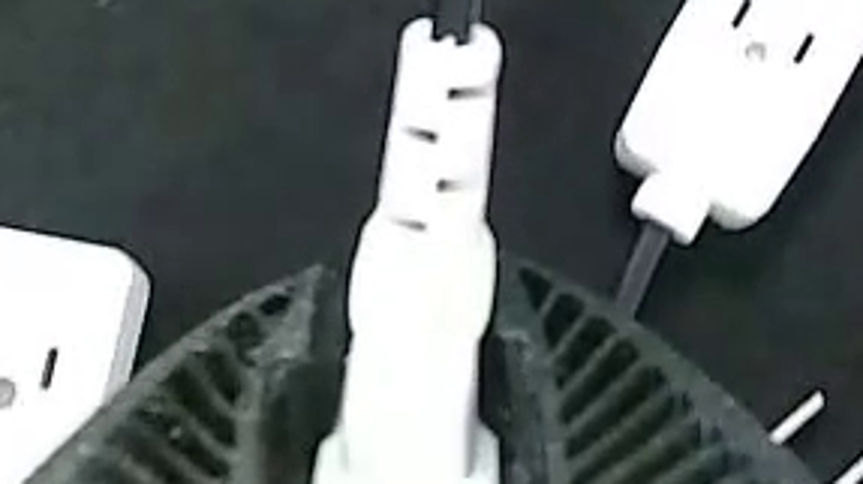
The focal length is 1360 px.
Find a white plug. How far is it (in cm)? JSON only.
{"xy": [774, 28], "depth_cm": 22.8}
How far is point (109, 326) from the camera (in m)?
0.21
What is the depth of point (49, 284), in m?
0.21
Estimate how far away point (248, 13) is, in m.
0.24
